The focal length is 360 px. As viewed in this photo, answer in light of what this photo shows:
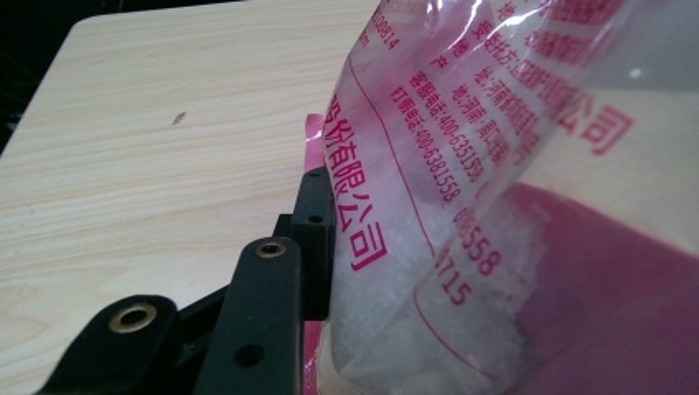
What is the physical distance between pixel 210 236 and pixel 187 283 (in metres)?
0.029

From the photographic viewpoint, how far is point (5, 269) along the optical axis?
17.9 centimetres

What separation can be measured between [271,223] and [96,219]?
0.099m

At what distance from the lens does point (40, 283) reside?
173mm

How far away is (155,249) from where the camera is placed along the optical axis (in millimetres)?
187

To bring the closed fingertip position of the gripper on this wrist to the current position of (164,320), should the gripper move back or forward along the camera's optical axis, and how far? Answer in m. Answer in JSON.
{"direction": "back", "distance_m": 0.055}

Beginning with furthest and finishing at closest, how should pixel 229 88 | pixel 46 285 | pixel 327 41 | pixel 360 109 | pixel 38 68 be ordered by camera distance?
pixel 38 68 > pixel 327 41 > pixel 229 88 > pixel 46 285 > pixel 360 109

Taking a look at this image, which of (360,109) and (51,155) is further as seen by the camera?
(51,155)

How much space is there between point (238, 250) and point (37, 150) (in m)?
0.170

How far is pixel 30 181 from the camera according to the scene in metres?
0.218

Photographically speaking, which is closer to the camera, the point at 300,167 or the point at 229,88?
the point at 300,167

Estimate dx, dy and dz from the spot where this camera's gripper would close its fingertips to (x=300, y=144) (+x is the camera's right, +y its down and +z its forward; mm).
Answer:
(-42, -44, 129)

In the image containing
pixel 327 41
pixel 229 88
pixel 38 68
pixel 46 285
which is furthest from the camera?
pixel 38 68

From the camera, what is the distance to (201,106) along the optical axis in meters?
0.271

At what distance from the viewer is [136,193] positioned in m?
0.213

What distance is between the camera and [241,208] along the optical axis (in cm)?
20.5

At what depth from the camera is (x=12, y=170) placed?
22.6 cm

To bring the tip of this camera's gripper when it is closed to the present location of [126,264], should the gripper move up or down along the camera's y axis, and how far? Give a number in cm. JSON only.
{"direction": "down", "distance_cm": 2.6}

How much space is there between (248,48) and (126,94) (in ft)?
0.369

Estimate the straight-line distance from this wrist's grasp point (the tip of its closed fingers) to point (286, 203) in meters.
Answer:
0.105

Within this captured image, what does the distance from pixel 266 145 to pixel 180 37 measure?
196mm

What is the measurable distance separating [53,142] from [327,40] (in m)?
0.237

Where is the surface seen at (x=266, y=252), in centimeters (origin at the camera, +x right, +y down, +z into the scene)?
(-1.8, 1.2, 7.6)

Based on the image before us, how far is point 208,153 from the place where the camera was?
236 mm

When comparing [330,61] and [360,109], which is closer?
[360,109]

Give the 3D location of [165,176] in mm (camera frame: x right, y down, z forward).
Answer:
(-114, -13, 221)

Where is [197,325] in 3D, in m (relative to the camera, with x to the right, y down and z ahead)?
(-0.029, 0.024, 0.067)
